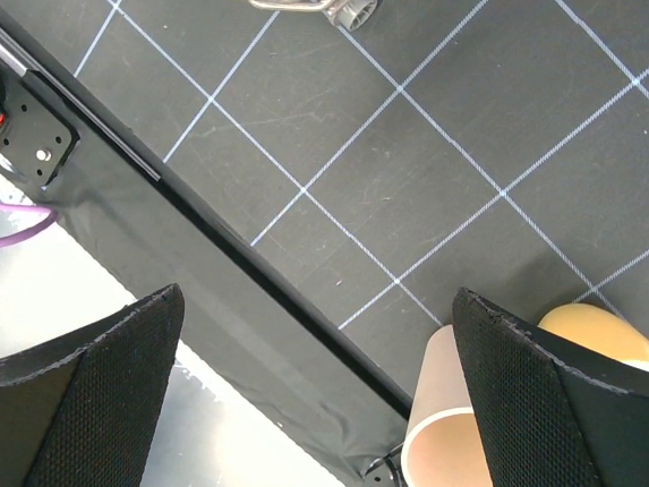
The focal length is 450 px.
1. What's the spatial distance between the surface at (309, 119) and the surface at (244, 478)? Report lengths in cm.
38.5
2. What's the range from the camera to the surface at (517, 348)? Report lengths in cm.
10.0
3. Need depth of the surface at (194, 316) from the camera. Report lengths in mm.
425
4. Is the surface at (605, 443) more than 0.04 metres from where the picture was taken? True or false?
True.
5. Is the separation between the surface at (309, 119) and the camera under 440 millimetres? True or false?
True.
